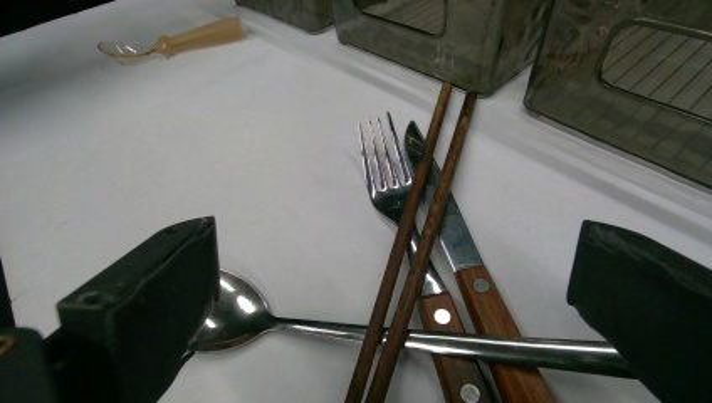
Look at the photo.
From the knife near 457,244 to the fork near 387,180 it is 0.054 meters.
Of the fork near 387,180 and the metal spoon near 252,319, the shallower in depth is the metal spoon.
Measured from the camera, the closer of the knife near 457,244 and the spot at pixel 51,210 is the knife near 457,244.
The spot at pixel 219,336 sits 0.142 meters from the camera.
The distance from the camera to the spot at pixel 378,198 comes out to 0.185 meters.
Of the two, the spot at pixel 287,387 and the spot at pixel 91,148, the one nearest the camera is the spot at pixel 287,387.
